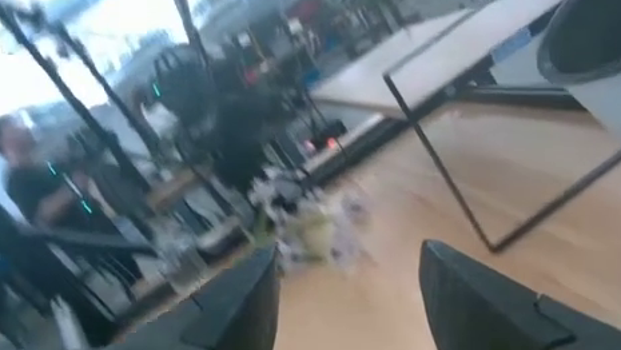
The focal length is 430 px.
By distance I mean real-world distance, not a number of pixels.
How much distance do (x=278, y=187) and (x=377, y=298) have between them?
353mm

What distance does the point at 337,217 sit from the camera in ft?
2.02

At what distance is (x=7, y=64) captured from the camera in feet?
10.86

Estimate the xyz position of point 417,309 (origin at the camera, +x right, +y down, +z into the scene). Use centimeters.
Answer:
(9.1, 11.4, 36.1)

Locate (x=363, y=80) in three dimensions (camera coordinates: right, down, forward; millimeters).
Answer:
(64, -113, 521)

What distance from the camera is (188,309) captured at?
68mm

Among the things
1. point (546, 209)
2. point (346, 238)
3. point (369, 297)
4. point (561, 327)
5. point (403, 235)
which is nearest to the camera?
point (561, 327)

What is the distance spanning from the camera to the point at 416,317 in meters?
0.35

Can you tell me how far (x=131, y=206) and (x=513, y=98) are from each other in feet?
6.28

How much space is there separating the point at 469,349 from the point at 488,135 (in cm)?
52.1

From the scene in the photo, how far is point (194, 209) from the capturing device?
2.00 m

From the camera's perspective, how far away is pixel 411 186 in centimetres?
56.1

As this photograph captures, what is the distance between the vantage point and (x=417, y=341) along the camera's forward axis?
1.082 ft

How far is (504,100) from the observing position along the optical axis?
616mm

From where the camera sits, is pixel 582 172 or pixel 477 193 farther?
pixel 477 193

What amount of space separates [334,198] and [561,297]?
1.369ft

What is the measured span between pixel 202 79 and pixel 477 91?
0.41 meters

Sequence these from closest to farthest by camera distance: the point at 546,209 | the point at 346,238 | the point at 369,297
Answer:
the point at 546,209
the point at 369,297
the point at 346,238

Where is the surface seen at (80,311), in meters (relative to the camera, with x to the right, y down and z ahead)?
(-0.381, 0.227, 0.713)

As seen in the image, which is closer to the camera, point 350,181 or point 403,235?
point 403,235

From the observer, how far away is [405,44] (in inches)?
22.25

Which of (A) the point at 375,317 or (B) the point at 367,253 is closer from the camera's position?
(A) the point at 375,317

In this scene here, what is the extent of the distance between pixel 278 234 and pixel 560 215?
40.5cm
